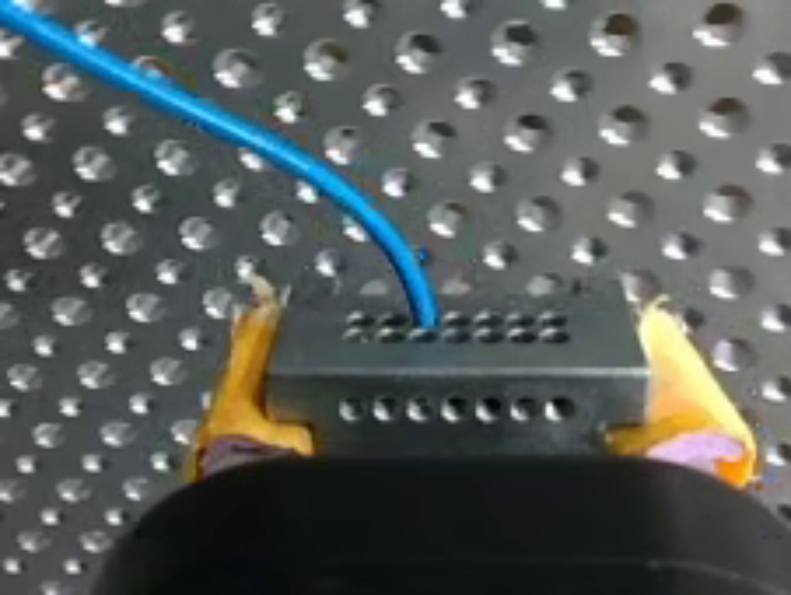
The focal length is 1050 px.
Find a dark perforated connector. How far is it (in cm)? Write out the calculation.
Pixel: (456, 376)
Edges: (270, 381), (644, 363)
Apparent span = √((644 - 270)² + (381 - 363)²) = 374 px
Physical span ≈ 4.0 cm
Distance from the camera = focal length · physical span / apparent span = 1050 · 4.0 / 374 = 11.2 cm
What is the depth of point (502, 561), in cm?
7.8
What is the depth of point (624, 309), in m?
0.122
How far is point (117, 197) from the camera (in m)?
0.247
